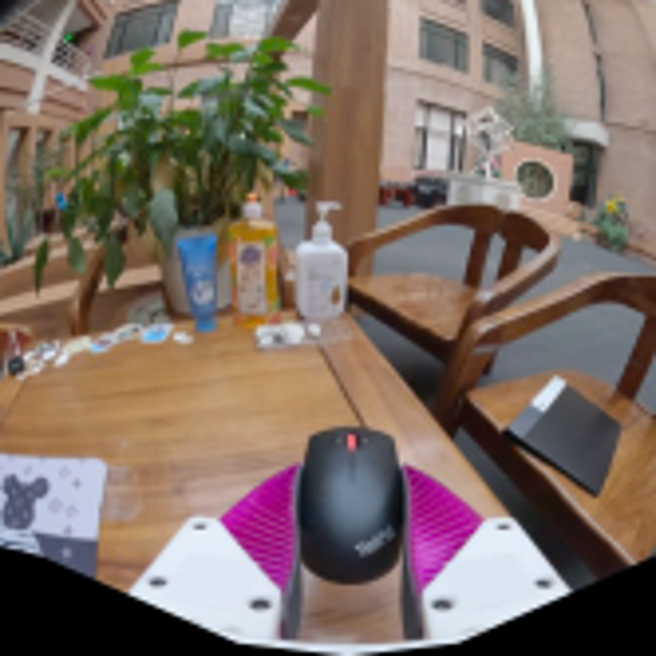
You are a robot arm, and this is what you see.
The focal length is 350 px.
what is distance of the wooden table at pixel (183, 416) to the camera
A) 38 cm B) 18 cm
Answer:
A
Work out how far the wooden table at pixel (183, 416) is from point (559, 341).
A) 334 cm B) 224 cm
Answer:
B
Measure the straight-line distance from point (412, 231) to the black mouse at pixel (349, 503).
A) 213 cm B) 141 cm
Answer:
B
